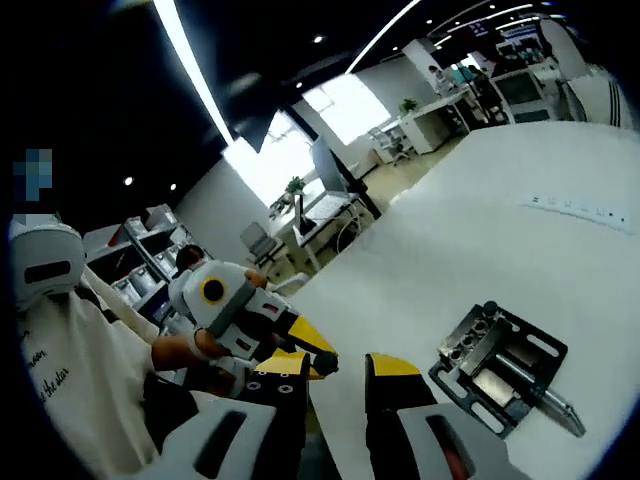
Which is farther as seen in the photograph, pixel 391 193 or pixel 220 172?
pixel 220 172

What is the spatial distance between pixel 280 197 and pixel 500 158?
11.131 feet

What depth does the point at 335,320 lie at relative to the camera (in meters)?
0.45

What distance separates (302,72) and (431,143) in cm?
262.0

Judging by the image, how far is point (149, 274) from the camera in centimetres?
119.6

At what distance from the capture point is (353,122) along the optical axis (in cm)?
382.1

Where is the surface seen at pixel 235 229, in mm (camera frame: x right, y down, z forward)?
(-1850, -462, 3830)

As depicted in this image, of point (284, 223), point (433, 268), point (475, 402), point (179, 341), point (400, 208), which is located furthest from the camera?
point (284, 223)

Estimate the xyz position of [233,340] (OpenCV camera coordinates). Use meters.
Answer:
(-0.097, 0.087, 0.184)

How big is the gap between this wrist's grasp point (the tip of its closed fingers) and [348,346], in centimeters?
27.1

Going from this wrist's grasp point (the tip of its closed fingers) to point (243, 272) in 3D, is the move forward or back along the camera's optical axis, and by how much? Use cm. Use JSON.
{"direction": "forward", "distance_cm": 9.1}

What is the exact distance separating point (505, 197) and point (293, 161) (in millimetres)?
3815

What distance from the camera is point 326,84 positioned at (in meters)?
3.41

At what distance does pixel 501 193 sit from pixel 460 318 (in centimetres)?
33.8

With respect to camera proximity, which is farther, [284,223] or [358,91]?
[358,91]

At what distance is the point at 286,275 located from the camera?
9.901 feet

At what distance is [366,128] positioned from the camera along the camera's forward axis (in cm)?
391.5

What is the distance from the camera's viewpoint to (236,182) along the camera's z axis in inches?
140.02

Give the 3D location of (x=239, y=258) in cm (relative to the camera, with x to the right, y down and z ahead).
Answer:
(-184.3, 10.8, 402.8)

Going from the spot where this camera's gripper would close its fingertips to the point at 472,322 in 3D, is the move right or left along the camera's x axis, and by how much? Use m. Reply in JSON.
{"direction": "right", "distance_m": 0.170}

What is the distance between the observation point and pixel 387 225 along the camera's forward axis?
0.63 meters

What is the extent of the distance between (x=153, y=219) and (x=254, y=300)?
2628mm

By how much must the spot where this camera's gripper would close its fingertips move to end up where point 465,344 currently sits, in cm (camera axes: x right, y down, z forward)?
(15.3, 4.5, 6.8)

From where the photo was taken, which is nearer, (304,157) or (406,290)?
(406,290)

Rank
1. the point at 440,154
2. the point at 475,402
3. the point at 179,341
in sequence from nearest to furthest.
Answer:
the point at 475,402 < the point at 179,341 < the point at 440,154

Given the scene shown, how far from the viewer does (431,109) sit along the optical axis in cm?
243.8

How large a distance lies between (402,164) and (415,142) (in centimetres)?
48.3
